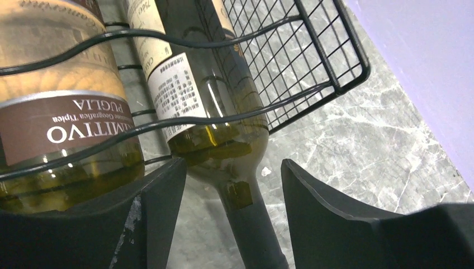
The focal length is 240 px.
(1) Does the bottle at column 65, row 110 sit on the left-hand side of the gripper in this picture? Return a boolean.
Solution: True
